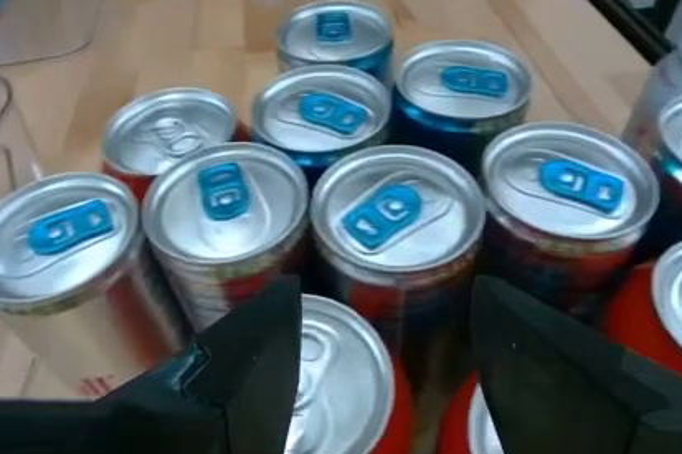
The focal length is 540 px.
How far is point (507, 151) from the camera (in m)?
0.180
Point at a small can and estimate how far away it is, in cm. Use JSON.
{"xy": [461, 89], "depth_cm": 19.9}
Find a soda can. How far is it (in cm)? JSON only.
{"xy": [65, 278], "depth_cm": 15.2}
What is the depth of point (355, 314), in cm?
14.8
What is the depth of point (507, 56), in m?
0.211
